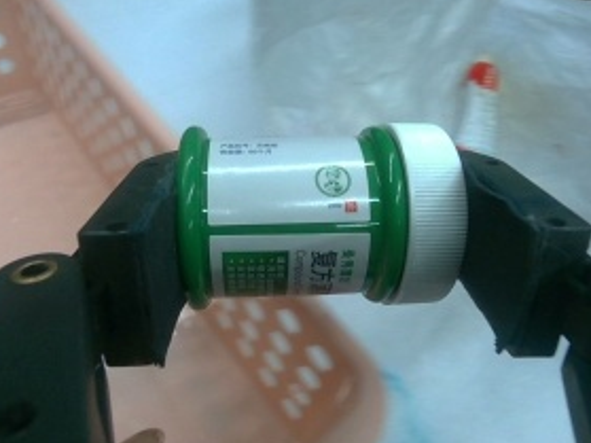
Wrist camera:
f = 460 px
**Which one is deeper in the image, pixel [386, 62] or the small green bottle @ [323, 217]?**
pixel [386, 62]

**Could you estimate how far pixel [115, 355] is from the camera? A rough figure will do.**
0.08 meters

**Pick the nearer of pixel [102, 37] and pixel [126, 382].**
pixel [126, 382]

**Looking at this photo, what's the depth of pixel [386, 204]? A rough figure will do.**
0.08 meters

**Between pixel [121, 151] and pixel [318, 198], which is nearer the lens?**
pixel [318, 198]

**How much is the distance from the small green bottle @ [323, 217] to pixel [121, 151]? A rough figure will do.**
0.15 meters

